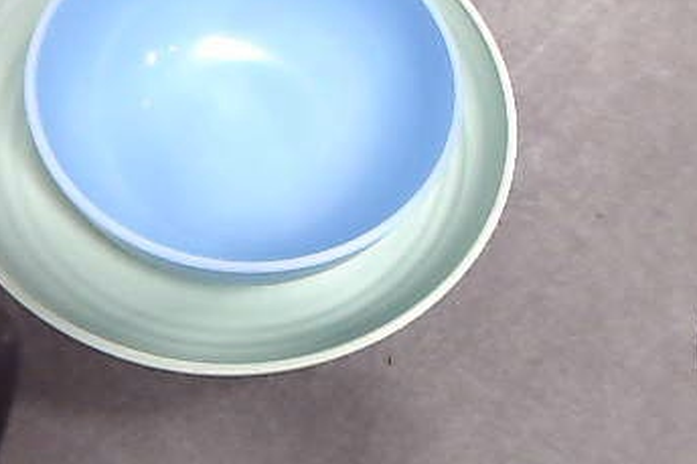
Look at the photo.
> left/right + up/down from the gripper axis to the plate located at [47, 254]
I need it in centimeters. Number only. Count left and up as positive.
(+8.9, -5.6)
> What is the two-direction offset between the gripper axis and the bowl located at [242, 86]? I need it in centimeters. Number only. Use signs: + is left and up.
(+4.6, -4.0)
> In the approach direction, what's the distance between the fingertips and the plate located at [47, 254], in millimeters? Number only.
120
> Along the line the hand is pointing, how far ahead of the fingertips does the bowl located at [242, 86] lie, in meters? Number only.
0.217
